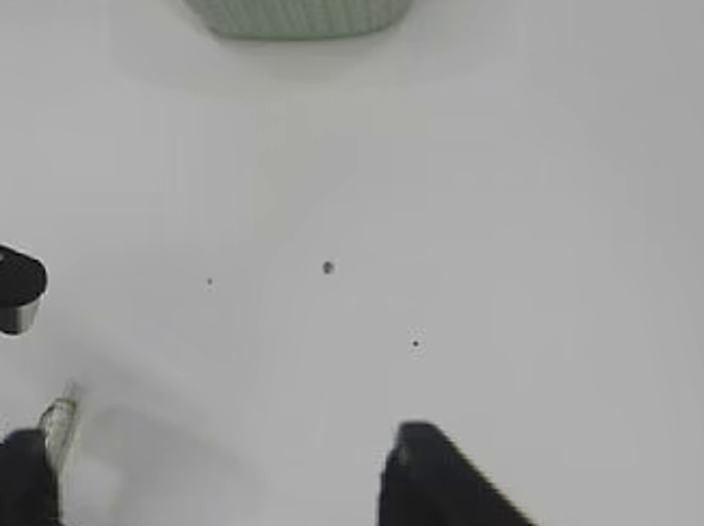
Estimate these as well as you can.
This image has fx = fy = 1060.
(1) hey which is further back, the spot at pixel [278, 520] or the spot at pixel [551, 29]
A) the spot at pixel [551, 29]
B) the spot at pixel [278, 520]
Solution: A
(2) Say whether the white table at [650, 189] is located less than 32 cm from the camera that shot this.
A) No
B) Yes
Solution: A
(3) Estimate how far from the lens the spot at pixel [135, 427] is.
A) 110.6 cm
B) 50.7 cm
Solution: B
(4) How far away from the viewer does the spot at pixel [523, 167] sit?
A) 13.4 cm
B) 26.9 cm
C) 6.7 cm
D) 54.0 cm
Solution: D
(5) Camera-to-spot at pixel [284, 122] range?
A) 57.1 cm
B) 32.0 cm
Solution: A
